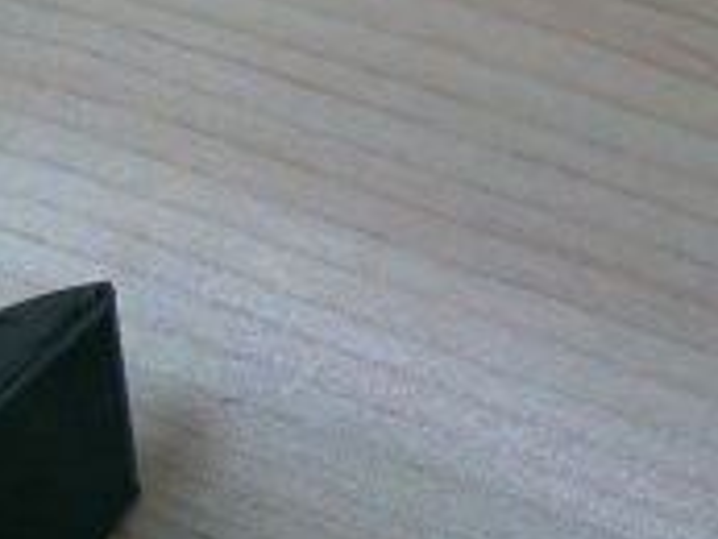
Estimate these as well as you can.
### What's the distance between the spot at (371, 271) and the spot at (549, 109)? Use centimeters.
3.1 cm

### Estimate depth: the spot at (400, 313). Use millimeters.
105 mm

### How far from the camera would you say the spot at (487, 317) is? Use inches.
4.1 in

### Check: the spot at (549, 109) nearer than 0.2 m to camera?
yes

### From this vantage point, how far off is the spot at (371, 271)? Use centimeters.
10.8 cm

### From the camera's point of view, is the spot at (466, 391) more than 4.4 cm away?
yes

